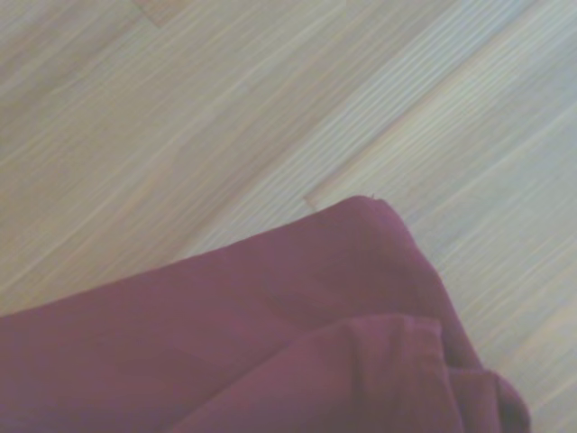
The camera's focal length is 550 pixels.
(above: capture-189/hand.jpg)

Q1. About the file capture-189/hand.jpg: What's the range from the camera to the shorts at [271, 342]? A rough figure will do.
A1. 7 in

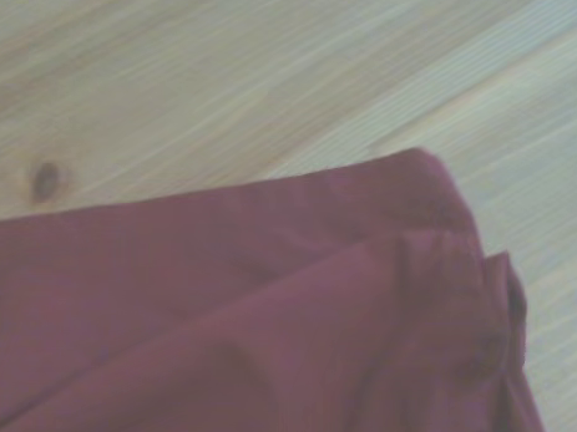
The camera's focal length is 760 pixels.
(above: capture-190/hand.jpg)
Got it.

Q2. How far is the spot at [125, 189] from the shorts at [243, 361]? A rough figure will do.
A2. 4 in

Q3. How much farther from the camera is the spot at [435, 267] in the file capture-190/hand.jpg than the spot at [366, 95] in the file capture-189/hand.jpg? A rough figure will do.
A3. 3 in

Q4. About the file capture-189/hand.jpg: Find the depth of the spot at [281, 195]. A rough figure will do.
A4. 8 in

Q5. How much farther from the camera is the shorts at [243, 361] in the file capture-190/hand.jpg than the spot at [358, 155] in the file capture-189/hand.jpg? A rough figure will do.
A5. 3 in

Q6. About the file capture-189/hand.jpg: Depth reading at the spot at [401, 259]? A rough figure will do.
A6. 7 in

